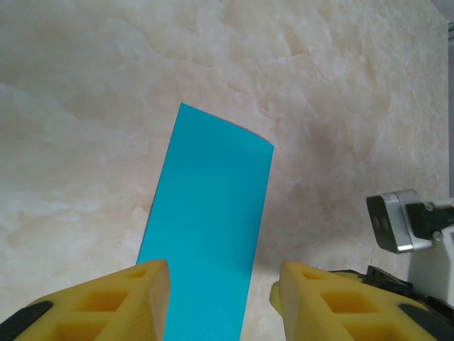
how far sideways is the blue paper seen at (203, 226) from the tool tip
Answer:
1.6 cm left
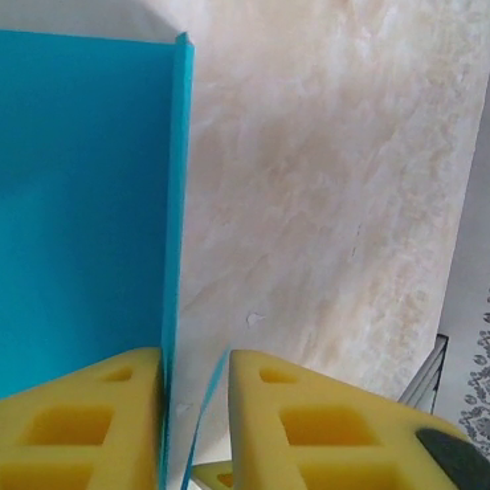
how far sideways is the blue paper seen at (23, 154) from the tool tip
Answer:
4.1 cm left
